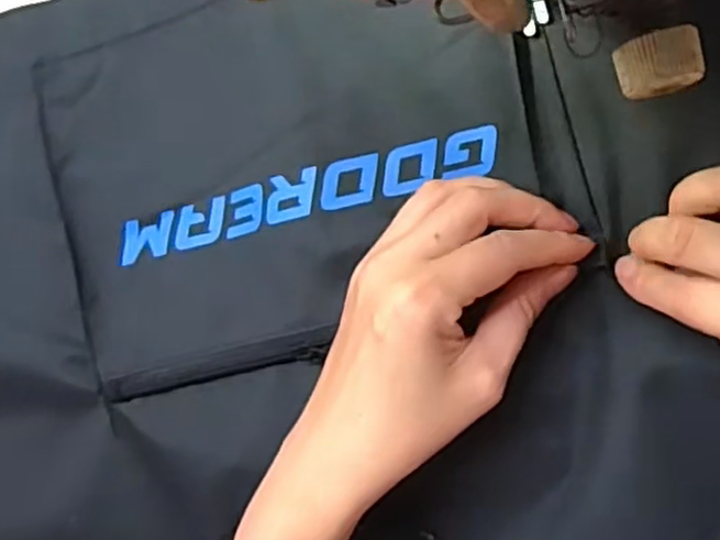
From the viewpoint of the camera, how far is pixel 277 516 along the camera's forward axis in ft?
0.971

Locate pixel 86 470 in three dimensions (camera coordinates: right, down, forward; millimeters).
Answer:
(-130, 98, 395)

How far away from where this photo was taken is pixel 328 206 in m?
0.329

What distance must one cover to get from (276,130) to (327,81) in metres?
0.031

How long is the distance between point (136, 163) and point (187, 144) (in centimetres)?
2.8

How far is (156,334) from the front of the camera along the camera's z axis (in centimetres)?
36.8

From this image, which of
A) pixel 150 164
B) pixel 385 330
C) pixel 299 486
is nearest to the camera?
pixel 385 330

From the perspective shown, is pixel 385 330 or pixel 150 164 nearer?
pixel 385 330

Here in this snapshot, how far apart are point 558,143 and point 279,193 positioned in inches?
4.83

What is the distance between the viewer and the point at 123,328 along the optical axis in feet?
1.222

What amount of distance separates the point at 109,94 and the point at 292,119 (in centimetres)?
9.3

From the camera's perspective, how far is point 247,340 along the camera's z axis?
1.158ft

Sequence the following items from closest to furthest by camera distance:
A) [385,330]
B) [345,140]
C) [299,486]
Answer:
[385,330], [299,486], [345,140]

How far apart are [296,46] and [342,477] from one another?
0.185m

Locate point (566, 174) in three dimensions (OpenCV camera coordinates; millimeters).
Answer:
(87, -40, 301)

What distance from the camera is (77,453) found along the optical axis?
394 mm

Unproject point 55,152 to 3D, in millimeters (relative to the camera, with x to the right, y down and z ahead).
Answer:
(-137, -55, 376)

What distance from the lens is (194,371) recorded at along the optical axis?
36.2cm

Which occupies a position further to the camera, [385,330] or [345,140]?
[345,140]

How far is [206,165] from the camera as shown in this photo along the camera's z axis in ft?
1.167

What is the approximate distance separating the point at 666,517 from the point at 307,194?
20.2 cm

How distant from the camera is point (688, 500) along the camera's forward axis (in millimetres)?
284

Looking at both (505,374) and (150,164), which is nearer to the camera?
(505,374)
